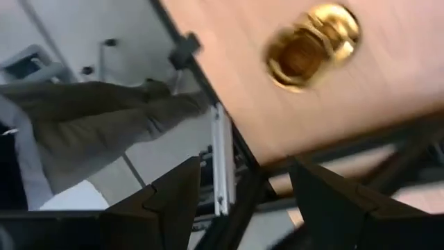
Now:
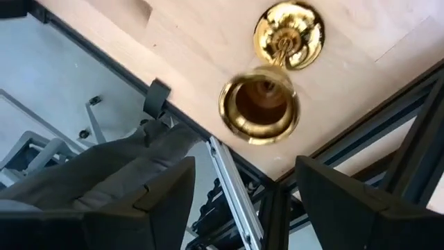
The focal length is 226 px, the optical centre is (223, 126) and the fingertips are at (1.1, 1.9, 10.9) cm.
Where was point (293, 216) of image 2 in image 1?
[263, 200]
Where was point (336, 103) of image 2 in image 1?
[340, 113]
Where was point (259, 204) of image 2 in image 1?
[239, 179]
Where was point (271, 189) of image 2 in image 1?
[253, 171]
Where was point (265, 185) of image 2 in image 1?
[249, 165]
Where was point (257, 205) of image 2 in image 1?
[237, 178]
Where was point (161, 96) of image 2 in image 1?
[189, 49]
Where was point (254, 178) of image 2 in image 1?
[243, 155]
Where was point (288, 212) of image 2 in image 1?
[261, 194]
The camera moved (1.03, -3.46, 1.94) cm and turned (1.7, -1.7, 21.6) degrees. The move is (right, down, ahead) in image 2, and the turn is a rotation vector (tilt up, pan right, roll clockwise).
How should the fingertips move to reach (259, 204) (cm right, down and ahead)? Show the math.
Same point in image 1: (239, 179)
Lens distortion: small
With the camera's turn undone = (239, 179) rotated by (-1.7, 1.7, -21.6) degrees = (266, 175)
Disparity in y = 175 − 204 = -29 px
Pixels from centre = 175 − 126 = 49 px
Depth = (focal length × move down − pixels from centre × move ahead) / disparity = (226 × (-3.46) − 49 × 1.94) / (-29) = (-781.96 − 95.06) / (-29) = -877.02 / (-29) = 30.2 cm
Right of the camera = (x − centre x) × depth / focal length = (259 − 223) × 30.2 / 226 = 4.8 cm
Down from the camera = (y − centre y) × depth / focal length = (204 − 126) × 30.2 / 226 = 10.4 cm
Offset = (right, down, depth) − fingertips = (4.8, 10.4, 30.2) − (1.1, 1.9, 10.9) = (3.7, 8.5, 19.3) cm
Between the fingers? no
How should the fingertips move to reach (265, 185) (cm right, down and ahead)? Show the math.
Same point in image 1: (249, 165)
Lens distortion: small
With the camera's turn undone = (249, 165) rotated by (-1.7, 1.7, -21.6) degrees = (270, 158)
Disparity in y = 158 − 185 = -27 px
Pixels from centre = 158 − 126 = 32 px
Depth = (focal length × move down − pixels from centre × move ahead) / disparity = (226 × (-3.46) − 32 × 1.94) / (-27) = (-781.96 − 62.08) / (-27) = -844.04 / (-27) = 31.3 cm
Right of the camera = (x − centre x) × depth / focal length = (265 − 223) × 31.3 / 226 = 5.8 cm
Down from the camera = (y − centre y) × depth / focal length = (185 − 126) × 31.3 / 226 = 8.2 cm
Offset = (right, down, depth) − fingertips = (5.8, 8.2, 31.3) − (1.1, 1.9, 10.9) = (4.7, 6.3, 20.4) cm
Between the fingers? no
